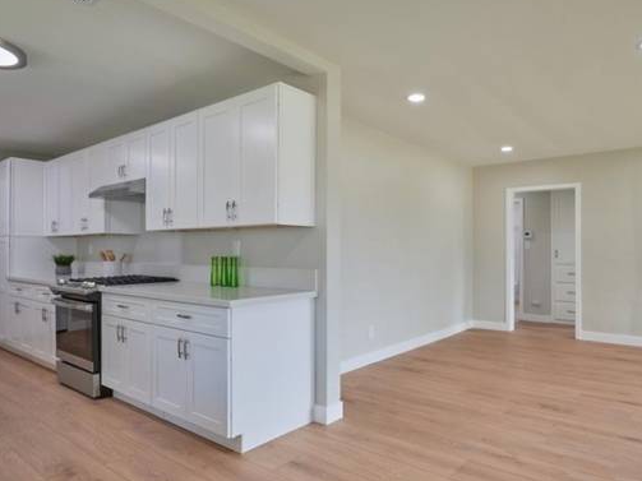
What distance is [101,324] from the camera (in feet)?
12.3

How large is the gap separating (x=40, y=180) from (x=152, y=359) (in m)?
3.84

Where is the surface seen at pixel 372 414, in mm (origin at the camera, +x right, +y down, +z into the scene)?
(406, 1325, 3110)

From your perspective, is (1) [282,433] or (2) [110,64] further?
(2) [110,64]

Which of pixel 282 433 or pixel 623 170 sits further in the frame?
pixel 623 170

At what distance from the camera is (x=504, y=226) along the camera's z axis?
20.1 ft

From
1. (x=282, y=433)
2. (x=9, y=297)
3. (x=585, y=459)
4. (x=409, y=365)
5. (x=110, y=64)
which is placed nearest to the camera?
(x=585, y=459)

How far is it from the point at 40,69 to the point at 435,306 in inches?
186

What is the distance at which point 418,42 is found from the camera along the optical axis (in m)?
2.76

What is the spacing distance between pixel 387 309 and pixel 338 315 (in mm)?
1746

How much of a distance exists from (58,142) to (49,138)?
0.20 m

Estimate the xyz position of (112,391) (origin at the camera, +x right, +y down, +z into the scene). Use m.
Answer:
(-1.70, 1.28, 3.75)

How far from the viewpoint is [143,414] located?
3339 millimetres

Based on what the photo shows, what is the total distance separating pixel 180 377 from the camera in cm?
291

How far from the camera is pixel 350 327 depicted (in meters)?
4.26

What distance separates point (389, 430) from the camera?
2.81 metres

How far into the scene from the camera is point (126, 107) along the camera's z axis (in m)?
4.43

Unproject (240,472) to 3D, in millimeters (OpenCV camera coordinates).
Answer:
(-430, 1305, 2376)

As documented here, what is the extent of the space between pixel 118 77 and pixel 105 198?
165 centimetres

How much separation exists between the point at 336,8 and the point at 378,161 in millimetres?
2302

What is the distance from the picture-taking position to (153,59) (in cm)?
328

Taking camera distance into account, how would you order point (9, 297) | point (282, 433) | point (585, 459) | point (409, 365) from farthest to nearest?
point (9, 297), point (409, 365), point (282, 433), point (585, 459)

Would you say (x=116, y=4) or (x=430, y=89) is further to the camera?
(x=430, y=89)
